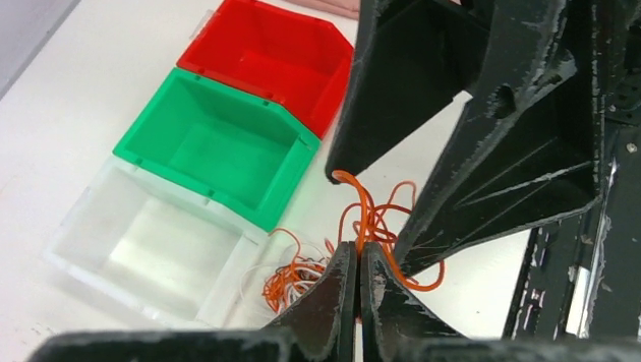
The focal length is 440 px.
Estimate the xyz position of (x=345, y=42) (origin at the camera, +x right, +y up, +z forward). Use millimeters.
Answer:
(31, 163, 520)

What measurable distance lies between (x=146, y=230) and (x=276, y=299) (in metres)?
0.195

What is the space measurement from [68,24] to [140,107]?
203mm

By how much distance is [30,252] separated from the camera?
53.6 cm

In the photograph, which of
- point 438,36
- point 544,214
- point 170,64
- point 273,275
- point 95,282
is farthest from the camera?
point 170,64

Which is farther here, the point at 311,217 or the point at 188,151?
the point at 188,151

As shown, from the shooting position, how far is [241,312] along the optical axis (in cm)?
46.9

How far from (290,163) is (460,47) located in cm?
31.3

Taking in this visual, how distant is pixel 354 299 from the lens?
0.325 feet

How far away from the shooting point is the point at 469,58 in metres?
0.186

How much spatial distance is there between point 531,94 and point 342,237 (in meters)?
0.383

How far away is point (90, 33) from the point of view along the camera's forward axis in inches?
26.31

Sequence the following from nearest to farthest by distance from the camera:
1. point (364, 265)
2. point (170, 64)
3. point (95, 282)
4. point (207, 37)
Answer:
point (364, 265) → point (95, 282) → point (207, 37) → point (170, 64)

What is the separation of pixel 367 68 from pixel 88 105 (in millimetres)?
544

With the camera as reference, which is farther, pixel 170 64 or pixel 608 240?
pixel 170 64

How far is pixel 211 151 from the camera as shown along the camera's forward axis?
1.814 ft

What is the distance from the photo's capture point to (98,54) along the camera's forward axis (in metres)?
0.649

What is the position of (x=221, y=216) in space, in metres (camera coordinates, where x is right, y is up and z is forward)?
(-0.095, -0.034, 0.439)

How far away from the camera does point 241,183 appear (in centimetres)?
52.7

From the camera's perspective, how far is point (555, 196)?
15.1 cm

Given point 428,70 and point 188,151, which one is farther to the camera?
point 188,151

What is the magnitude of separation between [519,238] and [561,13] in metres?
0.406

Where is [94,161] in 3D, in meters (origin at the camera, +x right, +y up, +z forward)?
(-0.279, 0.024, 0.576)
